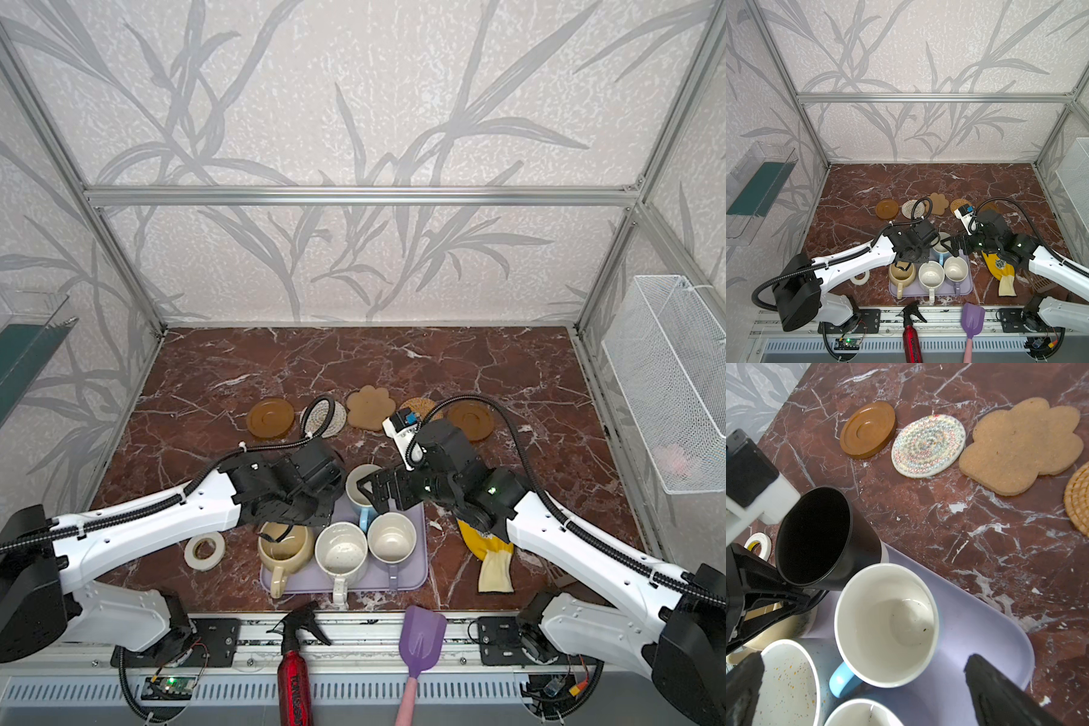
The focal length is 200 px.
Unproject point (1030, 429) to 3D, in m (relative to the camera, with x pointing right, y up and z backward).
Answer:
(0.144, 0.131, -0.291)

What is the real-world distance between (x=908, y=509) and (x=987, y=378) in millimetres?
221

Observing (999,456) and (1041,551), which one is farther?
(999,456)

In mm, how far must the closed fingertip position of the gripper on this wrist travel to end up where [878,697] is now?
105

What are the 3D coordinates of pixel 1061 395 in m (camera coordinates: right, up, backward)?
(0.182, 0.172, -0.303)

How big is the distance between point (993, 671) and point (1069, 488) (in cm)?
24.1

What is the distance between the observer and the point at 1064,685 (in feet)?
0.69

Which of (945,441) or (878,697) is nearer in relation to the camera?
(878,697)

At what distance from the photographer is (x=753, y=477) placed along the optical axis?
10.2 centimetres

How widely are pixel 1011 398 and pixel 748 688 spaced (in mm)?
401

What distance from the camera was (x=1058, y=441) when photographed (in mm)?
278

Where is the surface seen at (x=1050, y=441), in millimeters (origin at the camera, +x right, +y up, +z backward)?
(158, 112, -281)

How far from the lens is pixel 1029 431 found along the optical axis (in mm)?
291

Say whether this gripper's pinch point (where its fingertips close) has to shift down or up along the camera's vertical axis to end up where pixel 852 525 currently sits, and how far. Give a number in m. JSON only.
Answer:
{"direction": "up", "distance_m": 0.065}

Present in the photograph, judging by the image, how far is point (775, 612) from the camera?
16.6cm

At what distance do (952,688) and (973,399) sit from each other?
1.186 ft

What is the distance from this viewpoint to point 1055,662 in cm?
21.8

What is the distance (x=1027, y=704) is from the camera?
0.07 meters

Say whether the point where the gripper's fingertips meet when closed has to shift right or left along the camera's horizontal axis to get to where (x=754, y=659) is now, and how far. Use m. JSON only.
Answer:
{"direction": "left", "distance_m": 0.042}

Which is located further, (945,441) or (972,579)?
(945,441)

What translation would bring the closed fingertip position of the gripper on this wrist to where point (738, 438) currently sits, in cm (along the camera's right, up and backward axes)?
(-7.1, 10.7, -0.6)

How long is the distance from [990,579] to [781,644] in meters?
0.23

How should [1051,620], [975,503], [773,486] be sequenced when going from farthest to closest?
[975,503] > [1051,620] > [773,486]

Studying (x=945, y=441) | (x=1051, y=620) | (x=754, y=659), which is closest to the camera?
(x=754, y=659)

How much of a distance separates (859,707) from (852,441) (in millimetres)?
373

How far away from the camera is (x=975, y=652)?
0.23 m

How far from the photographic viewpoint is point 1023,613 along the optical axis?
23.5 centimetres
